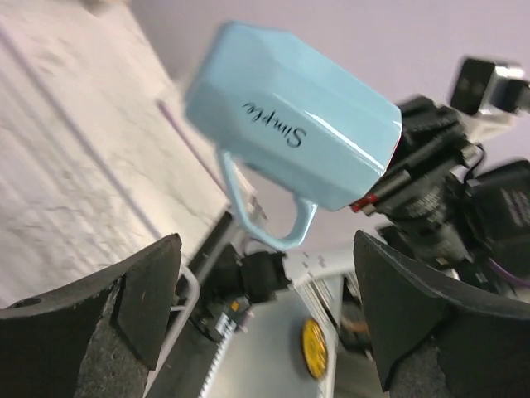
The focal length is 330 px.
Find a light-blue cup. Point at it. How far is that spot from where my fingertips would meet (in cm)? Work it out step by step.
Where the fingertips would meet: pixel (266, 241), depth ≈ 14.9 cm
Light-blue cup: pixel (282, 111), depth ≈ 15.8 cm
Forward = object depth − fingertip depth = 15.8 − 14.9 = 0.9 cm
Right of the fingertips ≈ 0.8 cm
Down from the fingertips ≈ -6.2 cm
Distance = √(forward² + right² + down²) = √(0.9² + 0.8² + (-6.2)²) = 6.3 cm
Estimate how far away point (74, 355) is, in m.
0.07
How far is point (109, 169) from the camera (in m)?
0.49
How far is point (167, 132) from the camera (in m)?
0.63
